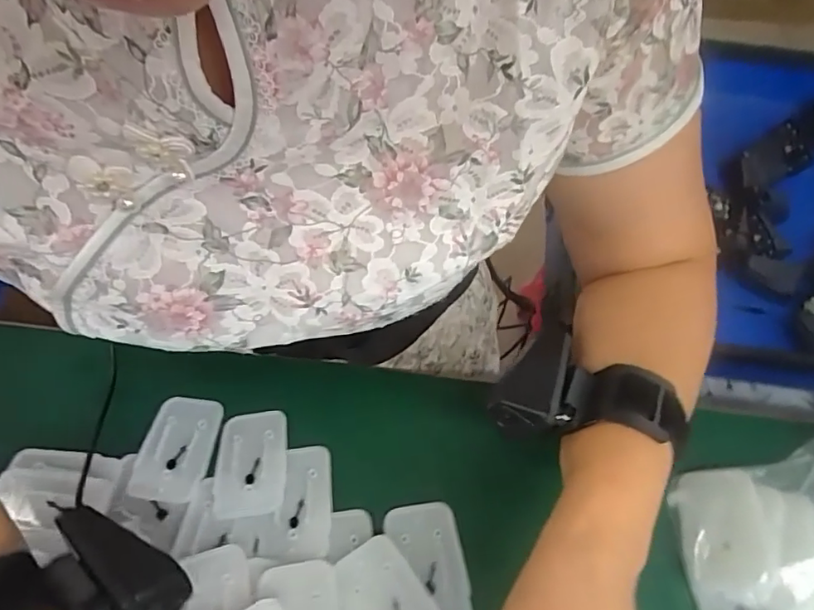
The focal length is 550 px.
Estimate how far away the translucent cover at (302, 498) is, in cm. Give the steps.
Edges: (316, 446), (290, 562)
Real span ≈ 7.3 cm
Span in the image = √((316 − 290)² + (562 − 446)²) = 119 px
Distance = focal length × real span ÷ span in the image = 550 × 7.3 ÷ 119 = 33.7 cm
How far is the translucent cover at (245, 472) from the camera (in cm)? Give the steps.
Edges: (249, 414), (249, 517)
Real span ≈ 6.6 cm
Span in the image = 517 − 414 = 103 px
Distance = focal length × real span ÷ span in the image = 550 × 6.6 ÷ 103 = 35.2 cm
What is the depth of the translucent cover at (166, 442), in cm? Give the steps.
Edges: (193, 398), (159, 502)
Real span ≈ 7.1 cm
Span in the image = √((193 − 159)² + (502 − 398)²) = 109 px
Distance = focal length × real span ÷ span in the image = 550 × 7.1 ÷ 109 = 35.8 cm
